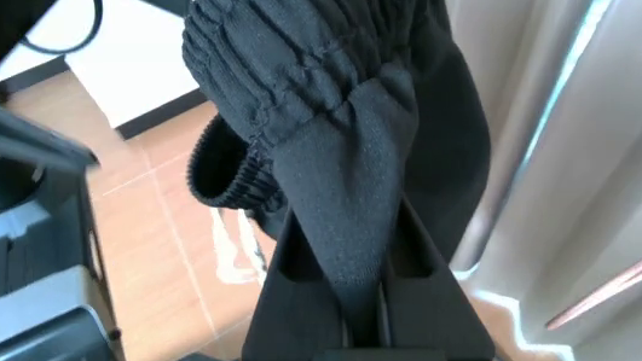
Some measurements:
The spot at pixel (x=638, y=68) is less than 92 cm from camera, true? Return a boolean. true
The spot at pixel (x=67, y=120) is less than 80 cm from camera, true? Return a boolean. false
The spot at pixel (x=151, y=359) is less than 100 cm from camera, true? Return a boolean. false
The spot at pixel (x=69, y=252) is less than 30 cm from camera, true? Return a boolean. false
